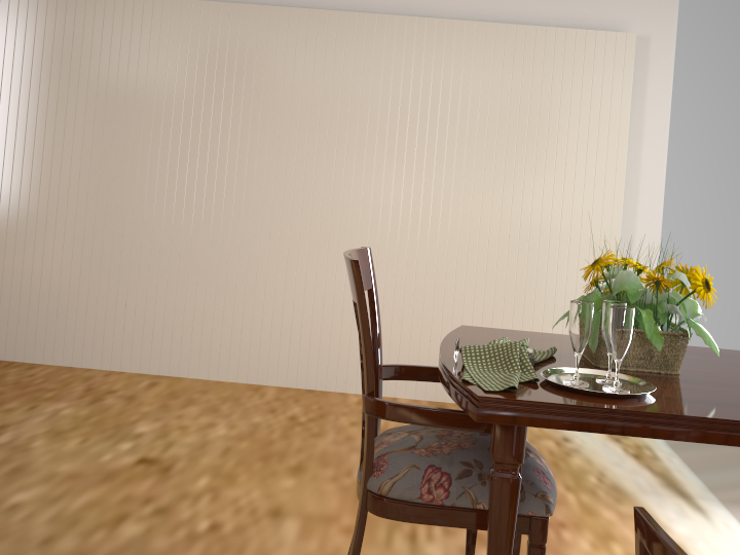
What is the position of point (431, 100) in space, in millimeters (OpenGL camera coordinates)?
(312, 903, -4569)

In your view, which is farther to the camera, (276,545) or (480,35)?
(480,35)

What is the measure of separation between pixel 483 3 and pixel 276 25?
1.08 metres

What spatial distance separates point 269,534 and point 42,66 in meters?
2.95

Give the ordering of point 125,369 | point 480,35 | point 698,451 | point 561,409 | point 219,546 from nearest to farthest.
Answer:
point 561,409 → point 219,546 → point 698,451 → point 480,35 → point 125,369

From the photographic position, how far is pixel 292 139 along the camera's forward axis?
4636mm

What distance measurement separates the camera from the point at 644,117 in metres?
4.58

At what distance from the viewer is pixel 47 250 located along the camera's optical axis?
15.7ft

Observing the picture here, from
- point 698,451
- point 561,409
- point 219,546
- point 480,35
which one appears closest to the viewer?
point 561,409

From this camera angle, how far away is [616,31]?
4.54 metres

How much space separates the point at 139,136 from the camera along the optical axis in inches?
184

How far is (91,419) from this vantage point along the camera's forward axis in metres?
3.92

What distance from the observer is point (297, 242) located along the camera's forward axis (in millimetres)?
4689

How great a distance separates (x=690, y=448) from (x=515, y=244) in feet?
4.08

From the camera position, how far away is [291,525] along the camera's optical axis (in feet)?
9.73

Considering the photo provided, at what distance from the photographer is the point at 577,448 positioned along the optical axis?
4078 millimetres

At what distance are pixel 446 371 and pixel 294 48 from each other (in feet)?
10.5

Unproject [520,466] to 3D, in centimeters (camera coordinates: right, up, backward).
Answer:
(27, -34, -168)

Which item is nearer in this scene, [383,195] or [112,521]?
[112,521]

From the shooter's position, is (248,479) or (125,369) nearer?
(248,479)

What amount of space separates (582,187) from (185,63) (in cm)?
214

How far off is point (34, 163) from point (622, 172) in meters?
3.03

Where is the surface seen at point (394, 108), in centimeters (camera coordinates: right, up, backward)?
(12, 86, -459)
